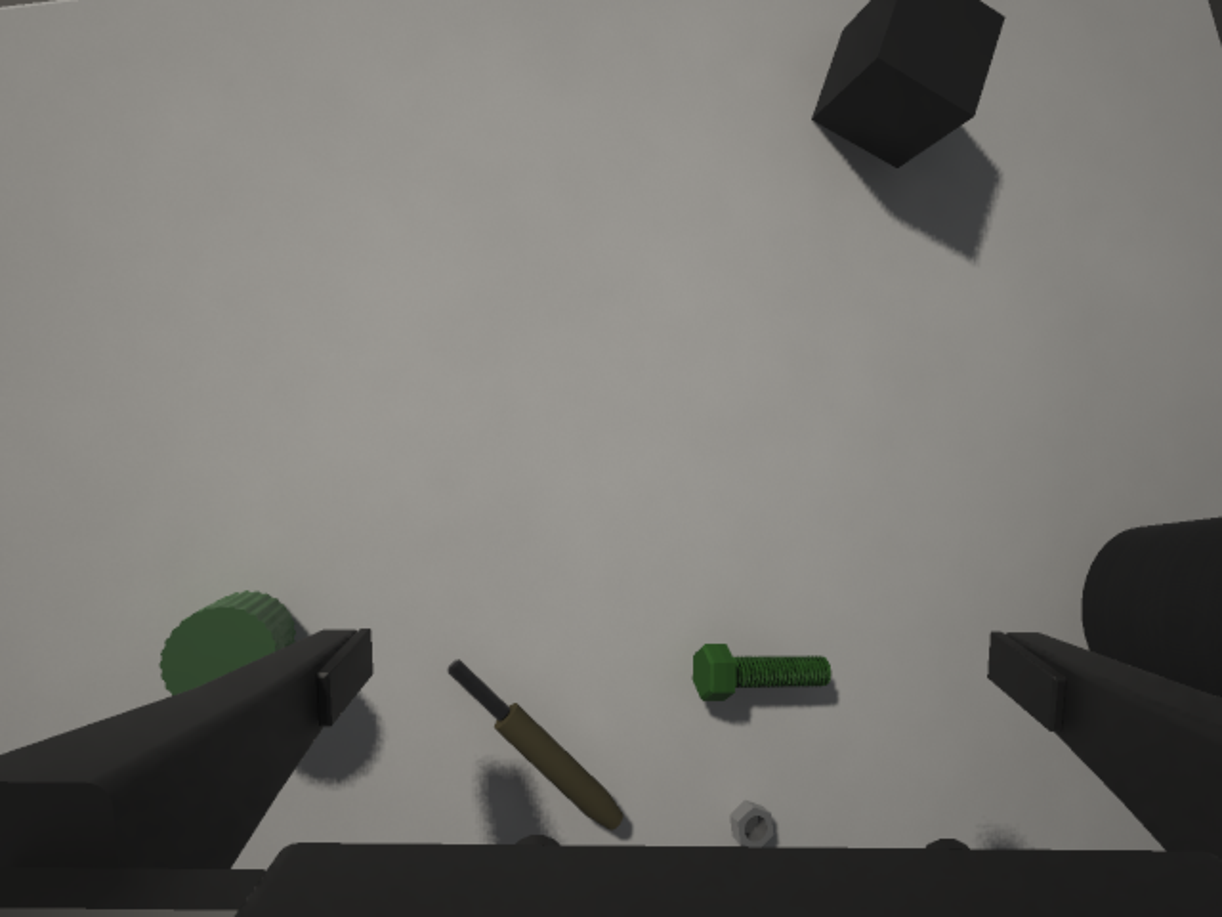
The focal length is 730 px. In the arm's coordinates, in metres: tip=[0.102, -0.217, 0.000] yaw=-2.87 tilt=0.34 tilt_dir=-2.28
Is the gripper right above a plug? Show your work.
Plug: pixel (543, 751)
Spot straight below the gripper: (594, 606)
Error right in the picture ~ -0.014 m
Error up in the picture ~ -0.032 m
Picture right, in the arm's axes = (cos(yaw), sin(yaw)) = (cos(-2.87), sin(-2.87)) = (-0.963, -0.268)
Picture up, in the arm's axes = (-sin(yaw), cos(yaw)) = (0.268, -0.963)
Move = error right * picture right + error up * picture up = -0.014 * (-0.963, -0.268) + (-0.032) * (0.268, -0.963) = (0.005, 0.035) m
Target = tip + move = (0.102, -0.217) + (0.005, 0.035) = (0.107, -0.182) m
Length of the move = sqrt(0.005**2 + 0.035**2) = 0.035 m
Lined up (within 0.02 m)? 0.035 >= 0.02, so no
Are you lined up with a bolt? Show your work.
Bolt: pixel (753, 671)
Spot straight below the gripper: (594, 606)
Error right in the picture ~ 0.039 m
Error up in the picture ~ -0.016 m
Picture right, in the arm's axes = (cos(yaw), sin(yaw)) = (cos(-2.87), sin(-2.87)) = (-0.963, -0.268)
Picture up, in the arm's axes = (-sin(yaw), cos(yaw)) = (0.268, -0.963)
Move = error right * picture right + error up * picture up = 0.039 * (-0.963, -0.268) + (-0.016) * (0.268, -0.963) = (-0.042, 0.005) m
Target = tip + move = (0.102, -0.217) + (-0.042, 0.005) = (0.060, -0.212) m
Length of the move = sqrt((-0.042)**2 + 0.005**2) = 0.042 m
Lined up (within 0.02 m)? 0.042 >= 0.02, so no
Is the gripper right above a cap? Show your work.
Cap: pixel (224, 639)
Spot straight below the gripper: (594, 606)
Error right in the picture ~ -0.080 m
Error up in the picture ~ 0.000 m
Picture right, in the arm's axes = (cos(yaw), sin(yaw)) = (cos(-2.87), sin(-2.87)) = (-0.963, -0.268)
Picture up, in the arm's axes = (-sin(yaw), cos(yaw)) = (0.268, -0.963)
Move = error right * picture right + error up * picture up = -0.080 * (-0.963, -0.268) + 0.000 * (0.268, -0.963) = (0.077, 0.021) m
Target = tip + move = (0.102, -0.217) + (0.077, 0.021) = (0.179, -0.196) m
Length of the move = sqrt(0.077**2 + 0.021**2) = 0.080 m
Lined up (within 0.02 m)? 0.080 >= 0.02, so no
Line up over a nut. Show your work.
Nut: pixel (758, 831)
Spot straight below the gripper: (594, 606)
Error right in the picture ~ 0.045 m
Error up in the picture ~ -0.059 m
Picture right, in the arm's axes = (cos(yaw), sin(yaw)) = (cos(-2.87), sin(-2.87)) = (-0.963, -0.268)
Picture up, in the arm's axes = (-sin(yaw), cos(yaw)) = (0.268, -0.963)
Move = error right * picture right + error up * picture up = 0.045 * (-0.963, -0.268) + (-0.059) * (0.268, -0.963) = (-0.059, 0.045) m
Target = tip + move = (0.102, -0.217) + (-0.059, 0.045) = (0.043, -0.172) m
Length of the move = sqrt((-0.059)**2 + 0.045**2) = 0.074 m
Lined up to begin with (within 0.02 m)? 0.074 >= 0.02, so no
